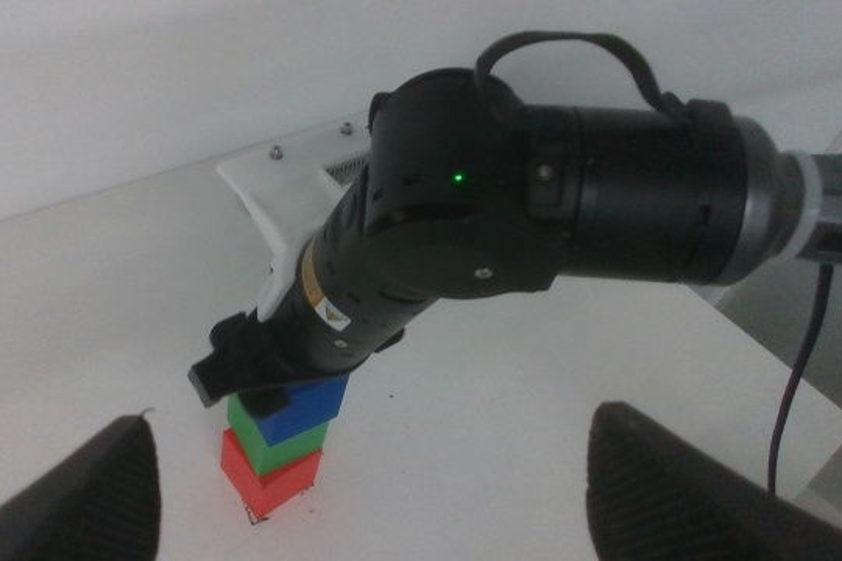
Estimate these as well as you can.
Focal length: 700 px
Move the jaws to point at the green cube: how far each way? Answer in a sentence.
For a straight-on approach to the green cube, shift the end effector 5.5 cm to the left and 19.3 cm down.
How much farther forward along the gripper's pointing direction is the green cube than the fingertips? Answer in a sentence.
The forward offset of the green cube from the gripper's fingertips along the gripper's pointing direction is 26.7 cm.
